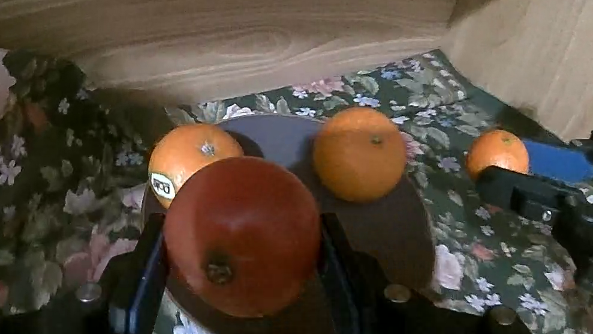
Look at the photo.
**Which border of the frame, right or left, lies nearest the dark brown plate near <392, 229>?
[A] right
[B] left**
[A] right

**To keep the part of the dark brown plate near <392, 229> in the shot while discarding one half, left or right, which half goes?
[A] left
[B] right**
[A] left

